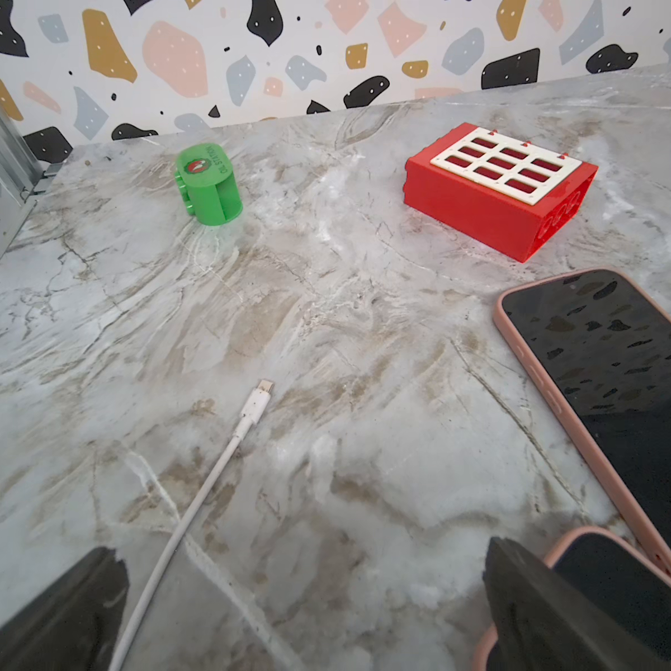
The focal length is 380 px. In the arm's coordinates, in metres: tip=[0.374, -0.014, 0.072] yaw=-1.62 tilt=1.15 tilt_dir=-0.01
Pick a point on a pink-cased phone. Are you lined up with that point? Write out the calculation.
Pink-cased phone: at (656, 548)
Spot straight below the gripper: (321, 600)
Error right in the picture ≈ 0.123 m
Error up in the picture ≈ 0.012 m
Picture right, in the arm's axes = (cos(yaw), sin(yaw)) = (cos(-1.62), sin(-1.62)) = (-0.049, -0.999)
Picture up, in the arm's axes = (-sin(yaw), cos(yaw)) = (0.999, -0.049)
Move = error right × picture right + error up × picture up = 0.123 × (-0.049, -0.999) + 0.012 × (0.999, -0.049) = (0.006, -0.123) m
Goal = tip + move = (0.374, -0.014) + (0.006, -0.123) = (0.380, -0.137) m
Distance to move = √(0.006² + (-0.123)²) = 0.123 m
Lined up (within 0.02 m)? 0.123 ≥ 0.02, so no
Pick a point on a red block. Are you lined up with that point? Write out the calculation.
Red block: at (477, 201)
Spot straight below the gripper: (321, 600)
Error right in the picture ≈ 0.106 m
Error up in the picture ≈ 0.192 m
Picture right, in the arm's axes = (cos(yaw), sin(yaw)) = (cos(-1.62), sin(-1.62)) = (-0.049, -0.999)
Picture up, in the arm's axes = (-sin(yaw), cos(yaw)) = (0.999, -0.049)
Move = error right × picture right + error up × picture up = 0.106 × (-0.049, -0.999) + 0.192 × (0.999, -0.049) = (0.187, -0.115) m
Goal = tip + move = (0.374, -0.014) + (0.187, -0.115) = (0.561, -0.129) m
Distance to move = √(0.187² + (-0.115)²) = 0.220 m
Lined up (within 0.02 m)? 0.220 ≥ 0.02, so no
